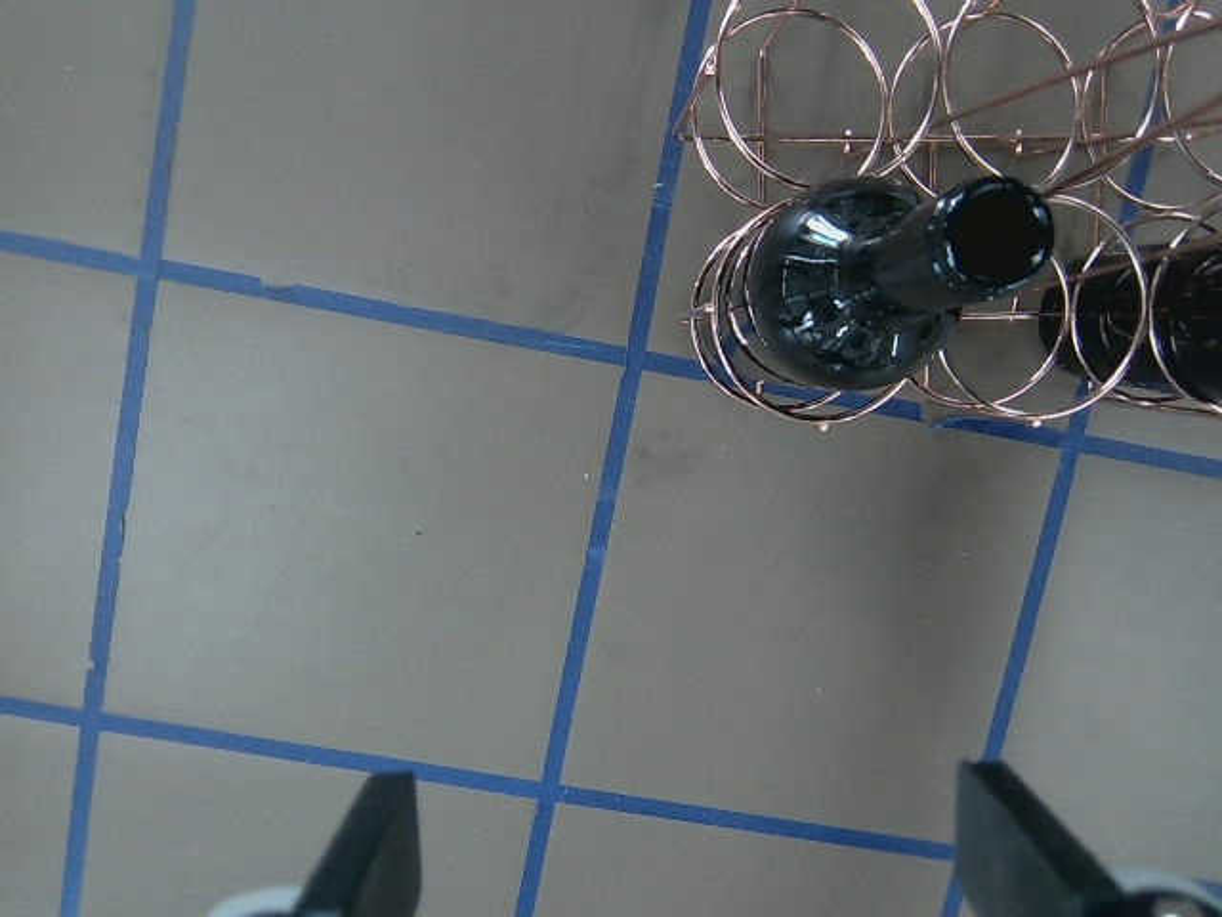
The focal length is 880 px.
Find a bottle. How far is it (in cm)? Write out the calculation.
Location: (863, 272)
Edges: (899, 182), (899, 381)
Size in pixels = 381 − 182 = 199 px
Actual size ≈ 6.4 cm
Depth = focal length × actual size / size in pixels = 880 × 6.4 / 199 = 28.3 cm
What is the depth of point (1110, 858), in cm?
50.0
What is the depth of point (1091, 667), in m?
0.48
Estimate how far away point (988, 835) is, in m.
0.13
